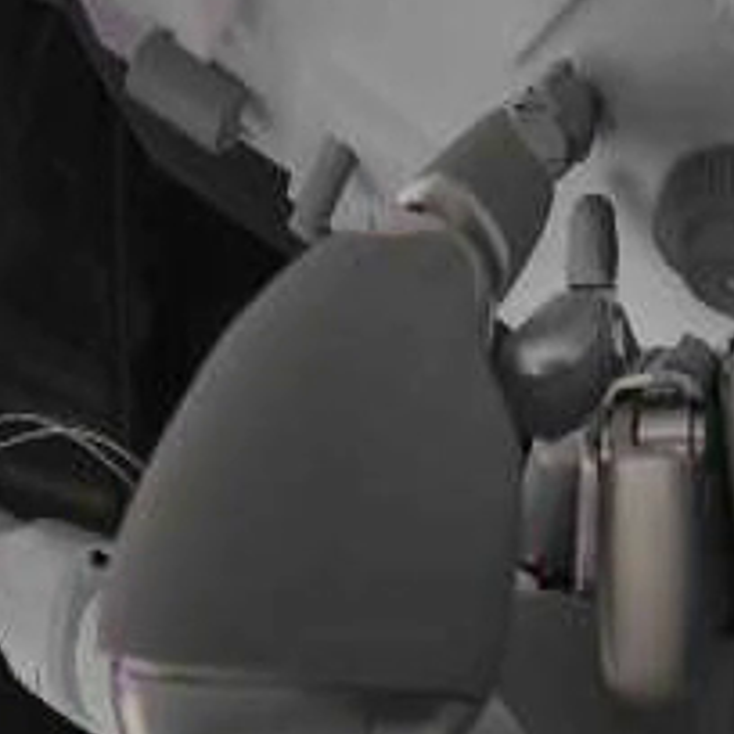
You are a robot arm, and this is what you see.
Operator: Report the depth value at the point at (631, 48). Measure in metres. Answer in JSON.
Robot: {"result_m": 0.096}
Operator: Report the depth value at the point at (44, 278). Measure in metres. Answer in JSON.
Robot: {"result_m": 1.168}
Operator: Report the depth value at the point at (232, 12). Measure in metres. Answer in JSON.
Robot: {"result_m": 0.175}
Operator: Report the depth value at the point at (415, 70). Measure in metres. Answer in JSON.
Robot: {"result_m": 0.151}
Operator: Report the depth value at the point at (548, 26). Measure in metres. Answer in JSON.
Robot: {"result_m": 0.103}
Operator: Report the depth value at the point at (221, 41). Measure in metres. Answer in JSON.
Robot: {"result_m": 0.209}
